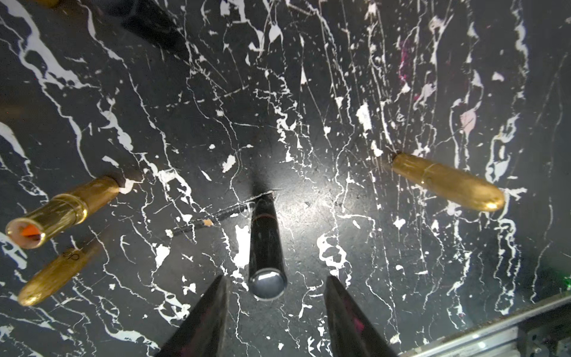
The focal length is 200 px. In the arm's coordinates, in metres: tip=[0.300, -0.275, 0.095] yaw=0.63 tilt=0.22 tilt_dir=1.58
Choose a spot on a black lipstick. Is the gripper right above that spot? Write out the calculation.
Black lipstick: at (266, 244)
Where the gripper would land: (278, 282)
Gap right in the picture ≈ -0.005 m
Gap up in the picture ≈ 0.007 m
Picture right, in the arm's axes = (cos(yaw), sin(yaw)) = (cos(0.63), sin(0.63)) = (0.808, 0.589)
Picture up, in the arm's axes = (-sin(yaw), cos(yaw)) = (-0.589, 0.808)
Move = gap right * picture right + gap up * picture up = -0.005 * (0.808, 0.589) + 0.007 * (-0.589, 0.808) = (-0.008, 0.003) m
New position = tip + move = (0.300, -0.275) + (-0.008, 0.003) = (0.292, -0.272) m
Distance to move = sqrt((-0.008)^2 + 0.003^2) = 0.009 m
Lined up (within 0.02 m)? 0.009 < 0.02, so yes
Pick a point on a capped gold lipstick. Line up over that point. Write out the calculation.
Capped gold lipstick: at (448, 182)
Where the gripper would land: (278, 282)
Gap right in the picture ≈ 0.109 m
Gap up in the picture ≈ 0.034 m
Picture right, in the arm's axes = (cos(yaw), sin(yaw)) = (cos(0.63), sin(0.63)) = (0.808, 0.589)
Picture up, in the arm's axes = (-sin(yaw), cos(yaw)) = (-0.589, 0.808)
Move = gap right * picture right + gap up * picture up = 0.109 * (0.808, 0.589) + 0.034 * (-0.589, 0.808) = (0.068, 0.092) m
New position = tip + move = (0.300, -0.275) + (0.068, 0.092) = (0.368, -0.183) m
Distance to move = sqrt(0.068^2 + 0.092^2) = 0.114 m
Lined up to begin with (within 0.02 m)? 0.114 >= 0.02, so no
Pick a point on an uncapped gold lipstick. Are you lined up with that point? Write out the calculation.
Uncapped gold lipstick: at (56, 213)
Where the gripper would land: (278, 282)
Gap right in the picture ≈ -0.120 m
Gap up in the picture ≈ 0.026 m
Picture right, in the arm's axes = (cos(yaw), sin(yaw)) = (cos(0.63), sin(0.63)) = (0.808, 0.589)
Picture up, in the arm's axes = (-sin(yaw), cos(yaw)) = (-0.589, 0.808)
Move = gap right * picture right + gap up * picture up = -0.120 * (0.808, 0.589) + 0.026 * (-0.589, 0.808) = (-0.112, -0.050) m
New position = tip + move = (0.300, -0.275) + (-0.112, -0.050) = (0.188, -0.325) m
Distance to move = sqrt((-0.112)^2 + (-0.050)^2) = 0.123 m
Lined up (within 0.02 m)? 0.123 >= 0.02, so no
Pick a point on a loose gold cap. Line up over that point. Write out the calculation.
Loose gold cap: at (56, 275)
Where the gripper would land: (278, 282)
Gap right in the picture ≈ -0.159 m
Gap up in the picture ≈ -0.033 m, after correcting for the viewing angle (in raw pixels, the point is above the landing spot)
Picture right, in the arm's axes = (cos(yaw), sin(yaw)) = (cos(0.63), sin(0.63)) = (0.808, 0.589)
Picture up, in the arm's axes = (-sin(yaw), cos(yaw)) = (-0.589, 0.808)
Move = gap right * picture right + gap up * picture up = -0.159 * (0.808, 0.589) + (-0.033) * (-0.589, 0.808) = (-0.109, -0.120) m
New position = tip + move = (0.300, -0.275) + (-0.109, -0.120) = (0.191, -0.395) m
Distance to move = sqrt((-0.109)^2 + (-0.120)^2) = 0.162 m
Lined up to begin with (within 0.02 m)? 0.162 >= 0.02, so no
